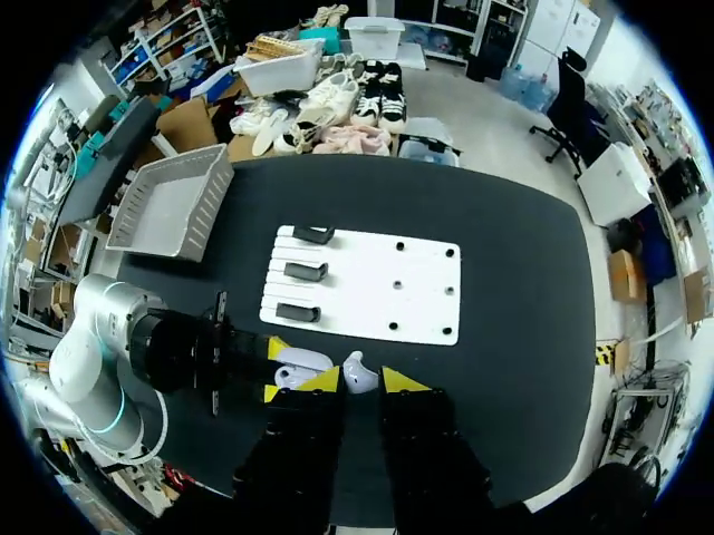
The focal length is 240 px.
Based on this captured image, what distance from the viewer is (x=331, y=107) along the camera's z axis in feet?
2.274

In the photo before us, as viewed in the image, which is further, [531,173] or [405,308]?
[531,173]

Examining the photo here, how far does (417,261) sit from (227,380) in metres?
0.301

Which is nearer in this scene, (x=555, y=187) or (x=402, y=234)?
(x=402, y=234)

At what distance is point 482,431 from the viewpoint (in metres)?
0.287

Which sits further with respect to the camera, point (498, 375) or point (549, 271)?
point (549, 271)

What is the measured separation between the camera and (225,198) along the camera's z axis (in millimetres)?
406

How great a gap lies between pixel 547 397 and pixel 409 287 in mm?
344

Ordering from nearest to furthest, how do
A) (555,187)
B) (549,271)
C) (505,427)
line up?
1. (505,427)
2. (549,271)
3. (555,187)

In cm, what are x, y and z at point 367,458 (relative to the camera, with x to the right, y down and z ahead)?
(0.8, 27.3, 28.3)

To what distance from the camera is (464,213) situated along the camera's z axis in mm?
382

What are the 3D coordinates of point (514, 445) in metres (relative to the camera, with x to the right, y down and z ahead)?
(0.272, 0.295, 0.274)

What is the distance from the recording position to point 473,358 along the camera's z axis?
32.0 centimetres

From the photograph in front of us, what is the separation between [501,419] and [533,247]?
12.60 inches

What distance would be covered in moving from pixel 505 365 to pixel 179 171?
2.633 feet

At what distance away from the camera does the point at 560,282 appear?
13.63 inches

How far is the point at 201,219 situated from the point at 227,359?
0.956 ft

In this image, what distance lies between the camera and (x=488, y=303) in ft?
1.118

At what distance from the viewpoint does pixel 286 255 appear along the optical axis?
0.359m

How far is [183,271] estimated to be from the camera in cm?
36.6

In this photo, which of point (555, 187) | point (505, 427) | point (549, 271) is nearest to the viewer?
point (505, 427)

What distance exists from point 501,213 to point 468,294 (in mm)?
186

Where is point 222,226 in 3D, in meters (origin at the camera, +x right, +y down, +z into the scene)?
(-0.268, -0.102, 0.388)
